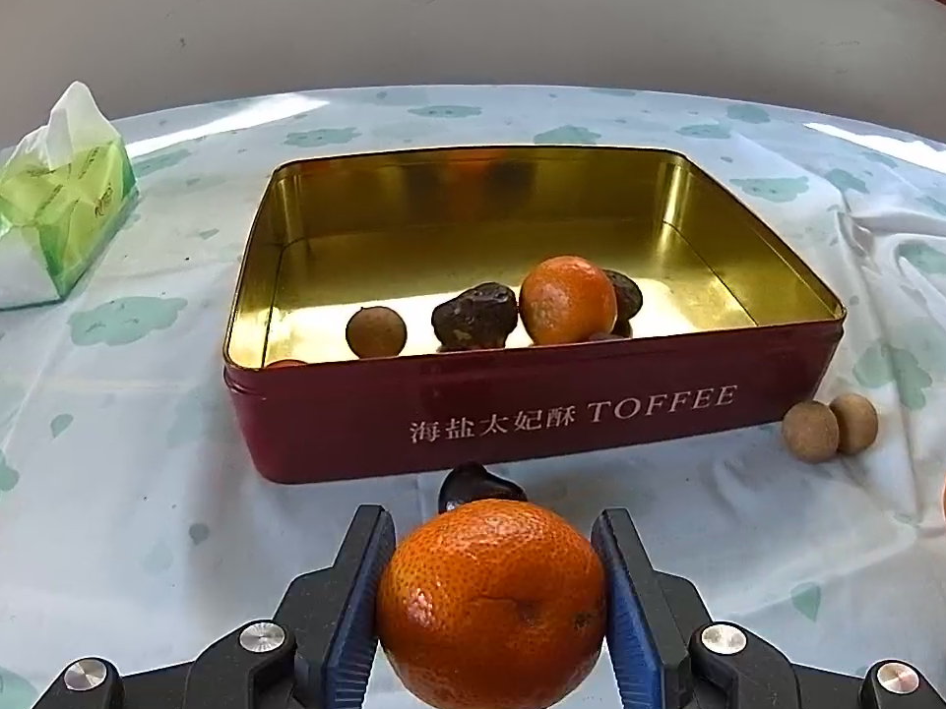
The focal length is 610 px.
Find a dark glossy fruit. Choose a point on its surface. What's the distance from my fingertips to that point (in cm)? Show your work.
Where the fingertips would meet: pixel (489, 523), depth ~ 13.1 cm
Dark glossy fruit: pixel (478, 318), depth ~ 24.4 cm
Ahead = object depth - fingertip depth = 24.4 - 13.1 = 11.3 cm
Right of the fingertips ~ -0.4 cm
Down from the fingertips ~ -5.4 cm
Total distance = sqrt(ahead**2 + right**2 + down**2) = sqrt(11.3**2 + (-0.4)**2 + (-5.4)**2) = 12.5 cm
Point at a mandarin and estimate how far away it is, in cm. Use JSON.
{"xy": [495, 593], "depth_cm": 9.2}
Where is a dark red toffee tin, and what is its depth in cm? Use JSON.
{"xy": [735, 331], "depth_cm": 19.8}
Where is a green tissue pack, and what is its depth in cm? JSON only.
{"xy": [25, 238], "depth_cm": 25.6}
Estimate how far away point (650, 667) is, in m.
0.076
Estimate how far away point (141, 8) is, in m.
0.568
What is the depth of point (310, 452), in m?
0.196
